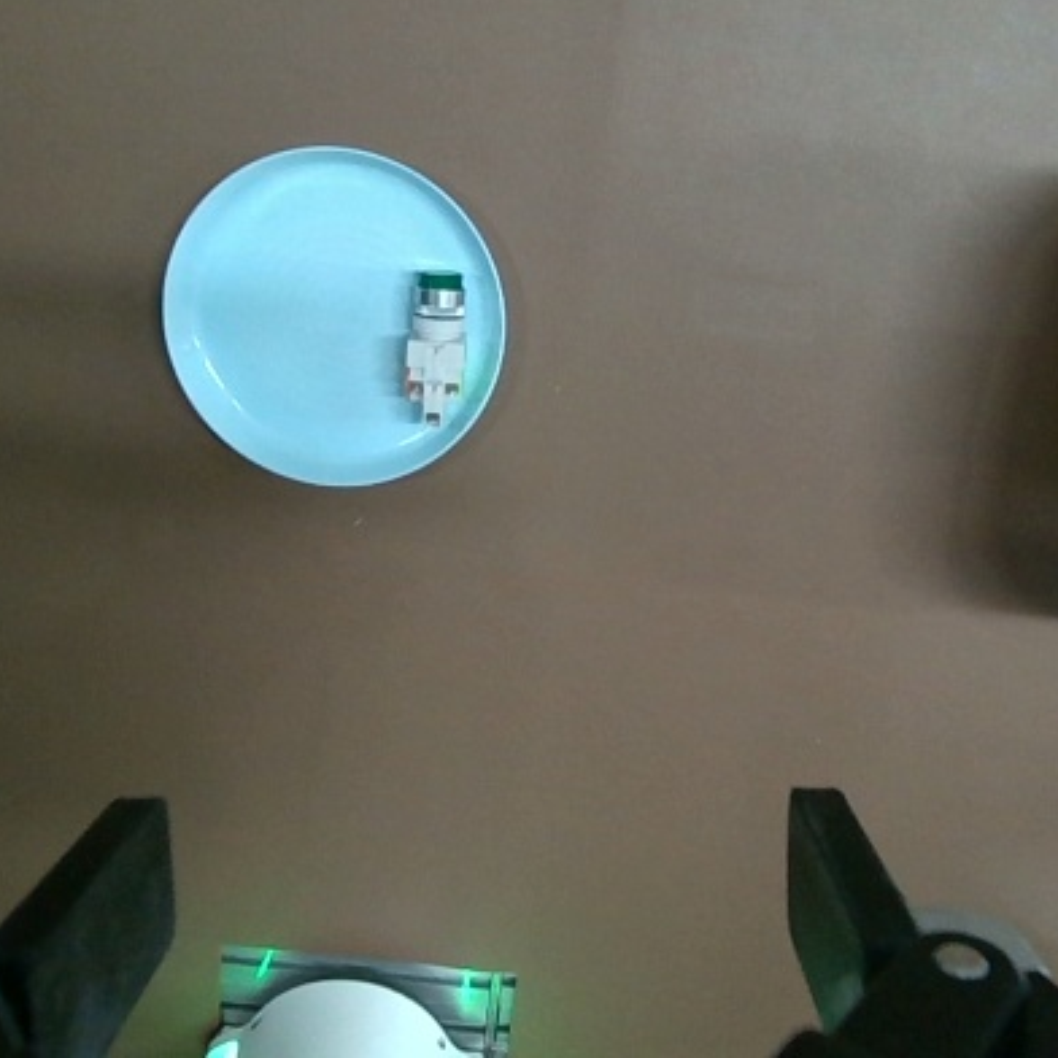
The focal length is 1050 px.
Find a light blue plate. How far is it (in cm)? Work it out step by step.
Pixel: (292, 268)
Edge pixels: (211, 193), (457, 439)
Span in pixels = sqrt((457 - 211)^2 + (439 - 193)^2) = 348 px
Actual span ≈ 18.6 cm
Depth = focal length * actual span / span in pixels = 1050 * 18.6 / 348 = 56.1 cm
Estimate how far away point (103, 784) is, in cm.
66.2
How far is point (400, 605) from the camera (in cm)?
62.6
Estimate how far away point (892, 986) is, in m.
0.102
